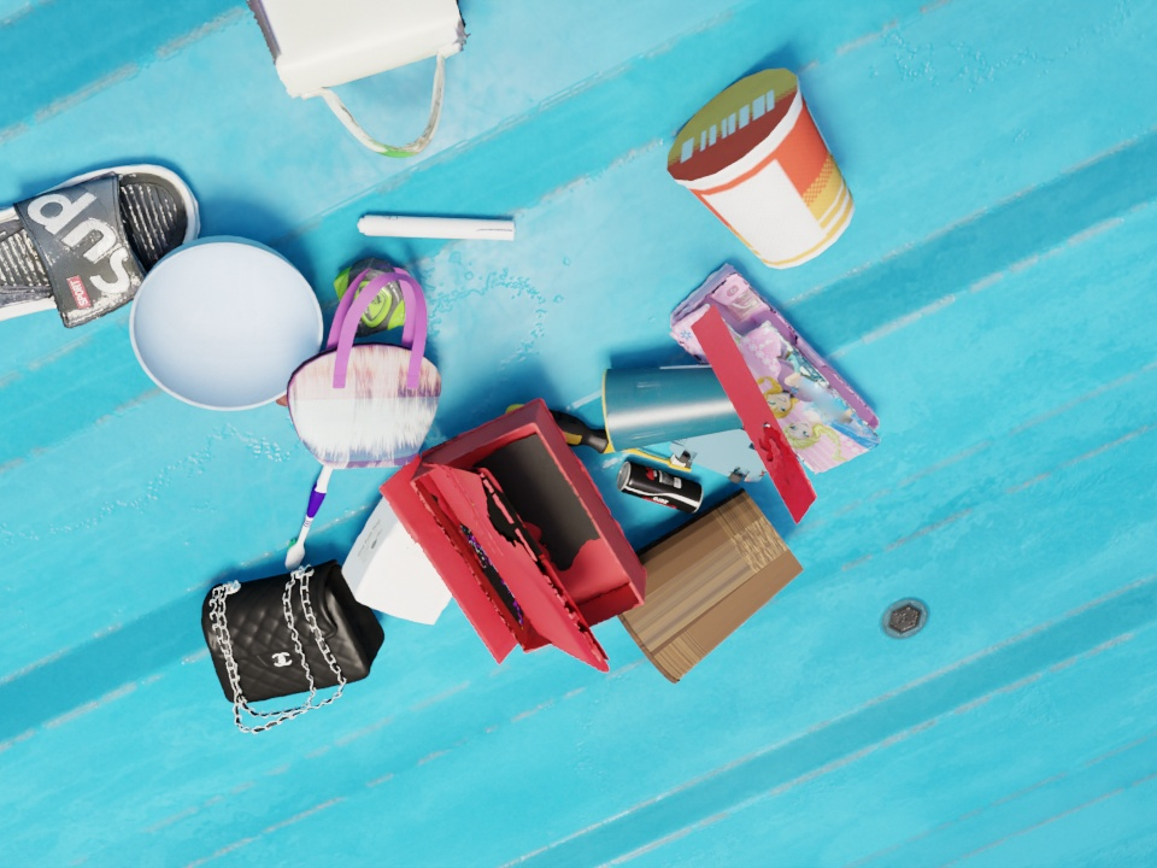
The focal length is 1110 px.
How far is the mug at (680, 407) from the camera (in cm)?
100.5
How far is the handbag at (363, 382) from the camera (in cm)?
93.8
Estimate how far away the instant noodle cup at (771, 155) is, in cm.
92.2
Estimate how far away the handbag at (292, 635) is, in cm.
105.0
